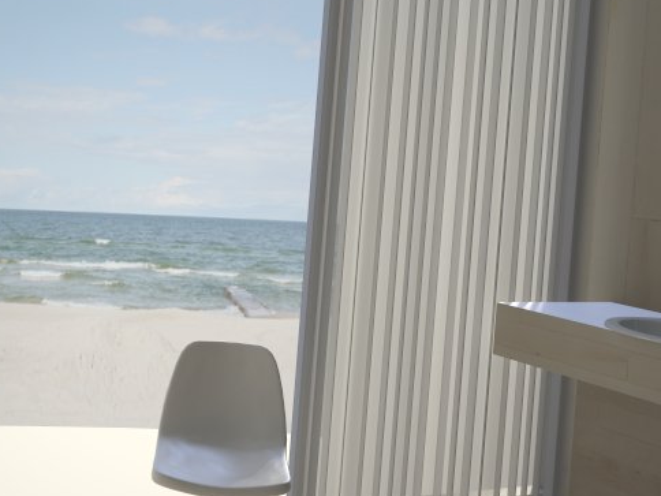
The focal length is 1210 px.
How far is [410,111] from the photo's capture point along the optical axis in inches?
159

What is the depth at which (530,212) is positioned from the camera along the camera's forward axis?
4.35 meters

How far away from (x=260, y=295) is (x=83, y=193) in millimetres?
2447

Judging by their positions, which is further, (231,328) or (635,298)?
(231,328)

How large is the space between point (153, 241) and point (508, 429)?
10.1 m

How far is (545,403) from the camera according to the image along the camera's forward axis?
4.47m

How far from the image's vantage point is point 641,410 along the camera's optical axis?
423 centimetres

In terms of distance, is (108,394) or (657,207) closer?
(657,207)

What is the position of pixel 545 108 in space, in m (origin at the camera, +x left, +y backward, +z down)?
(-0.76, -4.37, -0.50)

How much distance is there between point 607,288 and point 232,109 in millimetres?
10102

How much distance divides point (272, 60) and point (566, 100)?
1018 centimetres

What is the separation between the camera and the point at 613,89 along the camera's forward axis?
450 cm

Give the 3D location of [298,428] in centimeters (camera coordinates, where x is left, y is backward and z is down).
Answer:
(11, -394, 57)

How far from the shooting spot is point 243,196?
1440 cm

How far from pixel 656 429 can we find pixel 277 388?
4.55 feet

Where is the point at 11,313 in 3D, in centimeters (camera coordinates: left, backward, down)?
(365, -1371, 76)

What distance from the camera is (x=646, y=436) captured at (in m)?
4.21

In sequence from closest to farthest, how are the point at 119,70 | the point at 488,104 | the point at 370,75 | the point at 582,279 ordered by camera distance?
the point at 370,75 < the point at 488,104 < the point at 582,279 < the point at 119,70

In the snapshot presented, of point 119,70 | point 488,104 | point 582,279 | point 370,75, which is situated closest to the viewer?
point 370,75

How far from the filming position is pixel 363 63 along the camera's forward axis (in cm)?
391

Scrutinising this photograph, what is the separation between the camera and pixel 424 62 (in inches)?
158

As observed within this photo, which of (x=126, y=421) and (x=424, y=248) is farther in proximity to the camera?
(x=126, y=421)

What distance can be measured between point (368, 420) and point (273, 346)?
34.9 ft
